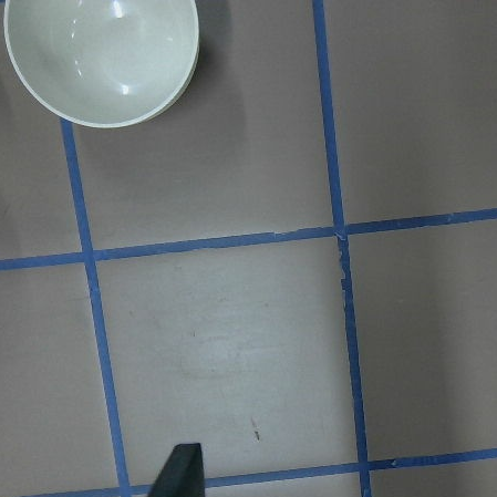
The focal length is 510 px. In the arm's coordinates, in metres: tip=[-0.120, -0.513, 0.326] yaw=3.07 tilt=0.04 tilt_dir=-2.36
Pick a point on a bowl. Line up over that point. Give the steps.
Bowl: at (106, 63)
Where the gripper would land: (325, 297)
Gap right in the picture ≈ -0.193 m
Gap up in the picture ≈ 0.219 m
Picture right, in the arm's axes = (cos(yaw), sin(yaw)) = (cos(3.07), sin(3.07)) = (-0.997, 0.072)
Picture up, in the arm's axes = (-sin(yaw), cos(yaw)) = (-0.072, -0.997)
Move = gap right × picture right + gap up × picture up = -0.193 × (-0.997, 0.072) + 0.219 × (-0.072, -0.997) = (0.177, -0.232) m
Goal = tip + move = (-0.120, -0.513) + (0.177, -0.232) = (0.057, -0.745) m
Distance to move = √(0.177² + (-0.232)²) = 0.292 m
Already lined up (within 0.02 m)? 0.292 ≥ 0.02, so no
